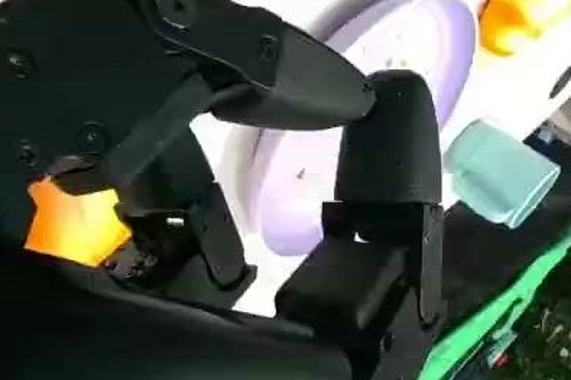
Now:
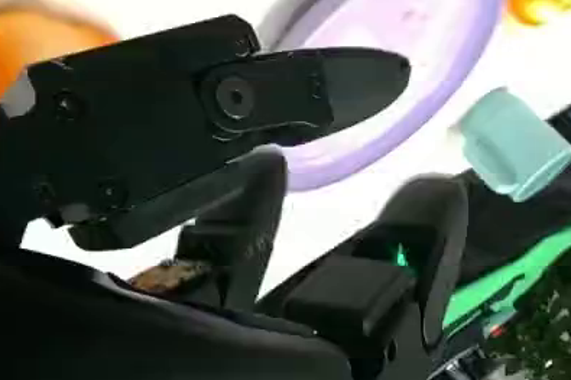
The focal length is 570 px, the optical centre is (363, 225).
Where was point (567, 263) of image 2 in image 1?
[554, 280]
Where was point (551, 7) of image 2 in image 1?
[521, 36]
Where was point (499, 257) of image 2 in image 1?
[495, 285]
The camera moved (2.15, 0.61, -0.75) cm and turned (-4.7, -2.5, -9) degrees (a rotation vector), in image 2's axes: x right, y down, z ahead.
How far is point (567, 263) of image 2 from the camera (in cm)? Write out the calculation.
In image 1: (554, 280)
Lens distortion: small
Corrected for the turn = (554, 280) rotated by (4.7, 2.5, 9) degrees = (573, 265)
Disparity in x = 573 − 567 = 6 px, too small to triangulate
Estimated depth ≈ 411.1 cm
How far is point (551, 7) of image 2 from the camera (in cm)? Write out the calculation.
In image 1: (521, 36)
Lens distortion: small
Corrected for the turn = (521, 36) rotated by (4.7, 2.5, 9) degrees = (586, 10)
Disparity in x = 586 − 551 = 35 px
Pixels from centre = 586 − 363 = 223 px
Depth = (focal length × move right − pixels from centre × move ahead) ÷ disparity = (570 × 2.15 − 223 × (-0.75)) ÷ 35 = (1225.5 − (-167.25)) ÷ 35 = 1392.75 ÷ 35 = 39.8 cm
